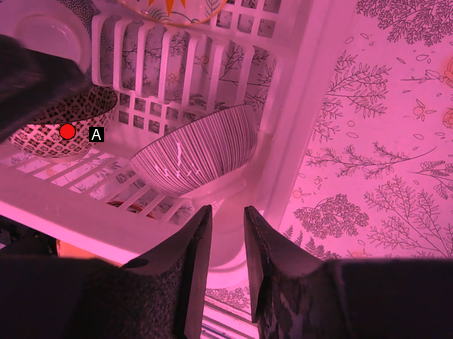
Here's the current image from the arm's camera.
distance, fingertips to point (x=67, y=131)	19.4 centimetres
